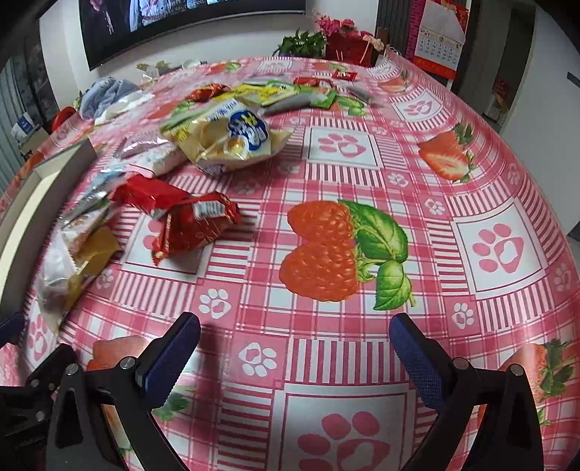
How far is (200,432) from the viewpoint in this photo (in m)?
0.078

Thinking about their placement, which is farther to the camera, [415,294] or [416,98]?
[416,98]

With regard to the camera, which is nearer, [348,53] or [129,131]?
[129,131]

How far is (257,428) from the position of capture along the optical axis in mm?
83

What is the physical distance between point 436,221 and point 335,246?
3.60 inches

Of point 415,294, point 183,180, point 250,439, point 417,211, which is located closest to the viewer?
point 250,439

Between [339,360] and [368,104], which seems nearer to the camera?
[339,360]

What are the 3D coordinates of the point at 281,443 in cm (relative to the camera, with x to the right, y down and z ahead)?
(-0.5, 10.1, 7.8)

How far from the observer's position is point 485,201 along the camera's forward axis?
5.80 inches

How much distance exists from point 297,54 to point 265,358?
4.721 feet

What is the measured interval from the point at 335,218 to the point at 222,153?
0.100 m

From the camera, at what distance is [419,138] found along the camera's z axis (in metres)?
0.228

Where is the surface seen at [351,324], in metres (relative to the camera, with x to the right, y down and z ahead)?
(0.034, 0.048, 0.116)

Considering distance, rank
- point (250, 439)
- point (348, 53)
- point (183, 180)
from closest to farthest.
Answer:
1. point (250, 439)
2. point (183, 180)
3. point (348, 53)

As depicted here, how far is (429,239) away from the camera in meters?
0.147

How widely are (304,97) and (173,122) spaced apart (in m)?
0.168

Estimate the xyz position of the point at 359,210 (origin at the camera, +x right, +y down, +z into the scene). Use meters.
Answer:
(0.050, -0.018, 0.162)

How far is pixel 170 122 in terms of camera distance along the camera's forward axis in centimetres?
18.0

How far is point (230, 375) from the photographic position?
9.9 centimetres

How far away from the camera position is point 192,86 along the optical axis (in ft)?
1.223

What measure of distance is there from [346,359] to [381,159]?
7.05 inches

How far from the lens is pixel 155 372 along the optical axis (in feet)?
0.199
